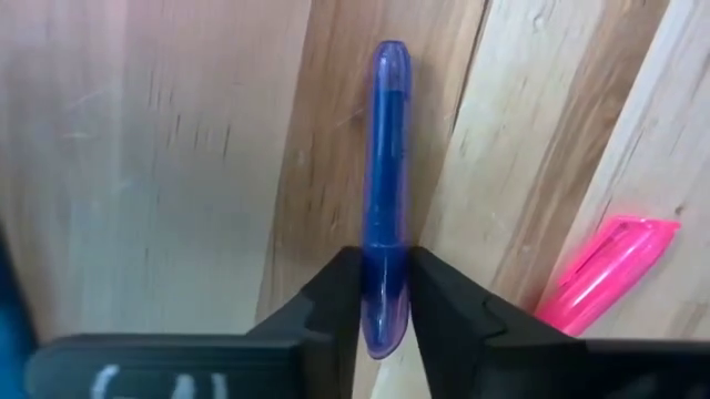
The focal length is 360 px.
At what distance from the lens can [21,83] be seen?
0.082 metres

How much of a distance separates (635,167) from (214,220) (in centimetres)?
11.3

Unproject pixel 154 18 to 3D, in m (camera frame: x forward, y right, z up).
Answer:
(0.079, -0.045, 0.041)

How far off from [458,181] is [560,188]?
0.094ft

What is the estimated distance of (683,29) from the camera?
8.5cm

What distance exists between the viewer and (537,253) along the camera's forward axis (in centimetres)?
10.2

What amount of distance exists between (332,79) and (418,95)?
0.070 ft

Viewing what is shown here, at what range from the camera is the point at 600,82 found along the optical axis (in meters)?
0.088

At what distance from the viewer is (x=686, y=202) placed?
0.100 meters

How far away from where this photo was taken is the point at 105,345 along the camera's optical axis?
0.112 ft

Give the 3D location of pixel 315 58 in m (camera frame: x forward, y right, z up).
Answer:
(0.083, -0.010, 0.034)

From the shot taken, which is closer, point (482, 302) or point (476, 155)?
point (482, 302)

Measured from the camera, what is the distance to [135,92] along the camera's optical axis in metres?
0.083

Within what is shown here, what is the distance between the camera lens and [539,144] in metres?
0.092

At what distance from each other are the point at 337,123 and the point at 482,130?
0.119 ft

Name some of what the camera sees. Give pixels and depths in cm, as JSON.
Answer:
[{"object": "blue marker", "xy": [387, 166], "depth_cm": 8.4}]
